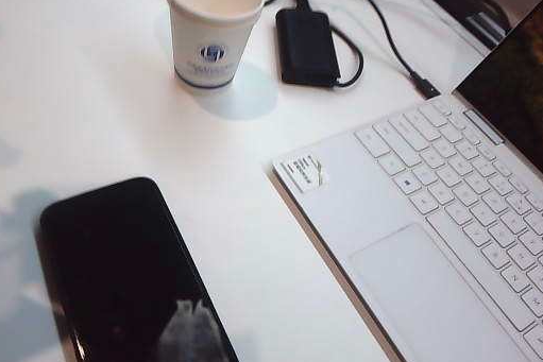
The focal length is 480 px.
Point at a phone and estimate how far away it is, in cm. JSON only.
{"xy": [133, 283], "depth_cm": 29.7}
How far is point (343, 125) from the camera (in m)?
0.423
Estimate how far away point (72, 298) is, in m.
0.287
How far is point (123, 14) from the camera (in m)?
0.473
